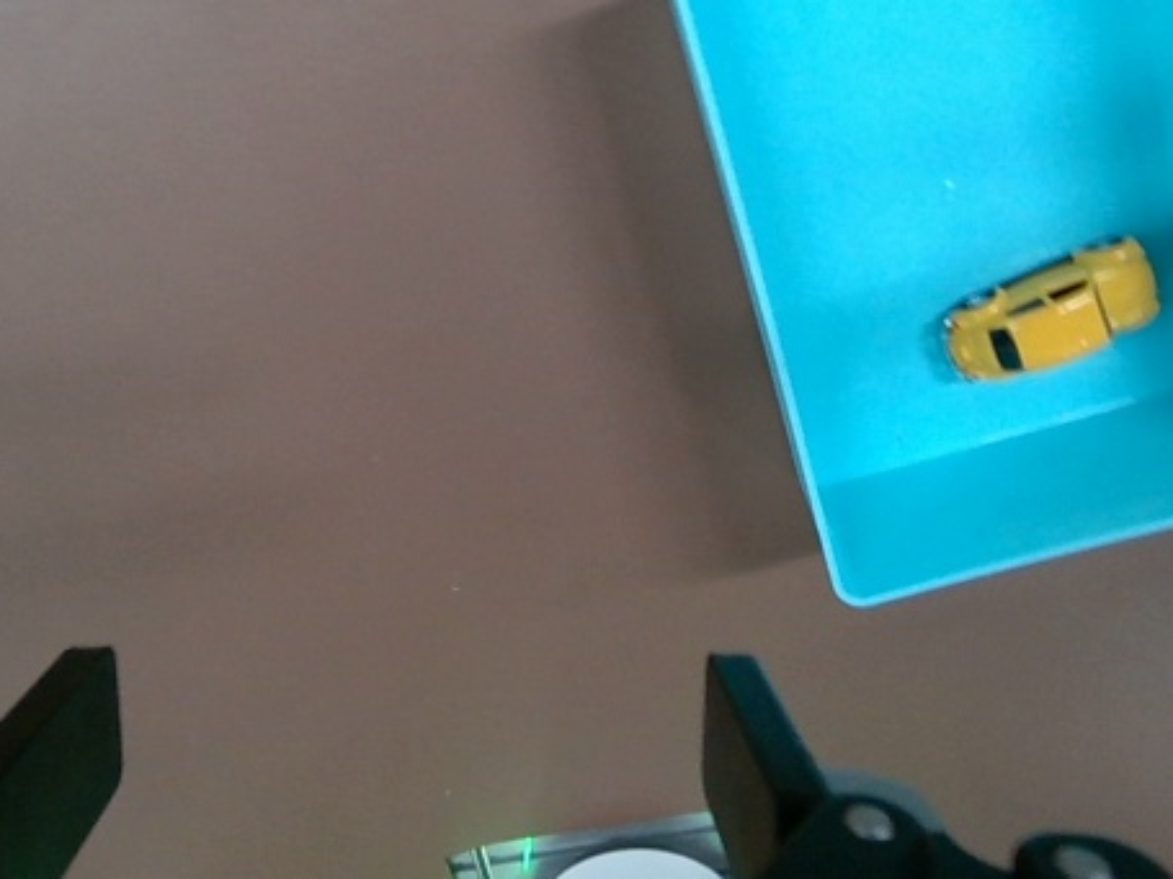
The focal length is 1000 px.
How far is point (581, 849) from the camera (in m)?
0.663
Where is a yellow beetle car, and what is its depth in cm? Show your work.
Location: (1063, 310)
Edges: (952, 359), (1150, 272)
Size in pixels = √((1150 − 952)² + (359 − 272)²) = 216 px
True size ≈ 10.6 cm
Depth = focal length × true size ÷ size in pixels = 1000 × 10.6 ÷ 216 = 49.1 cm
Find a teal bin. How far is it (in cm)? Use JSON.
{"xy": [1011, 50], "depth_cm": 49.9}
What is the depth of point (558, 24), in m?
0.504
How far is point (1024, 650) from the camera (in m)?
0.601
